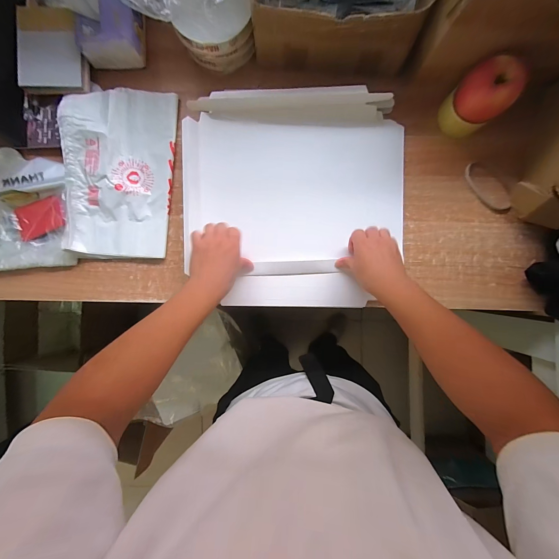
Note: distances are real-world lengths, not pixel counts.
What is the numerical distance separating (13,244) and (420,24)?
76.1 cm

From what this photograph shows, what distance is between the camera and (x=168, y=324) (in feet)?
1.006

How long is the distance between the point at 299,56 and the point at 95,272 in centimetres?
53.2

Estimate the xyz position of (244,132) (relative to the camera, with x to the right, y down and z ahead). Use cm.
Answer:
(-6.5, -26.9, 47.1)

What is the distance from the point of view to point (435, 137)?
1.579ft

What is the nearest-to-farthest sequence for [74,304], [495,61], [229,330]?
[495,61] → [229,330] → [74,304]

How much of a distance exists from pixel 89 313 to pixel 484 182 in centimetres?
114.3

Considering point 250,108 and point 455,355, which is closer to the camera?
point 455,355

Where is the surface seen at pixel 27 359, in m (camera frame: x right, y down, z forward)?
(-0.980, 0.314, 1.000)

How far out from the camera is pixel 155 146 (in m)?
0.471

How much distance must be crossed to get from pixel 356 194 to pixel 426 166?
5.64 inches

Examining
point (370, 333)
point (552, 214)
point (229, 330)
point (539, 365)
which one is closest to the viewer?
point (552, 214)

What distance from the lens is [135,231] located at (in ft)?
1.562

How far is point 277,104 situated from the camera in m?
0.468

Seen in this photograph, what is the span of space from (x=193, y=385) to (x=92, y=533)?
1.907 ft

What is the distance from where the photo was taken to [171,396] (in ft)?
2.529

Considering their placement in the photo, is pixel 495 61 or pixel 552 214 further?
pixel 552 214

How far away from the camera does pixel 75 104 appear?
0.450 metres

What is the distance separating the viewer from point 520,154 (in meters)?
0.472

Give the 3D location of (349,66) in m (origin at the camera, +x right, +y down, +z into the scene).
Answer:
(0.123, -0.373, 0.450)

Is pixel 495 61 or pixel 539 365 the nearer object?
pixel 495 61

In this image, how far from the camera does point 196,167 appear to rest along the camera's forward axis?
44.6 cm

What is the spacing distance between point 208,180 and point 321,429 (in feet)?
1.386
